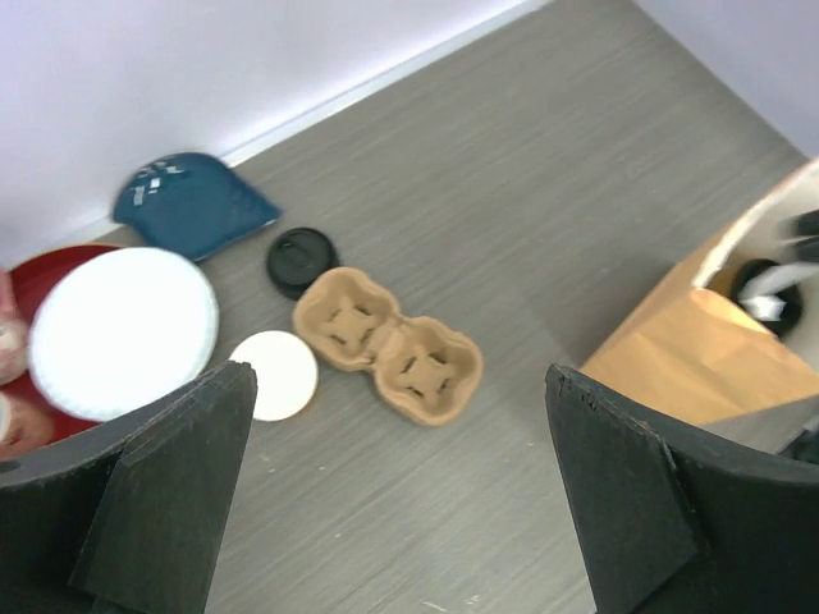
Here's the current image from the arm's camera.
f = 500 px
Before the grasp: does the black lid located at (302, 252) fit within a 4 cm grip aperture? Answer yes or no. No
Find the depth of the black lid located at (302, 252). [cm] ~61.0 cm
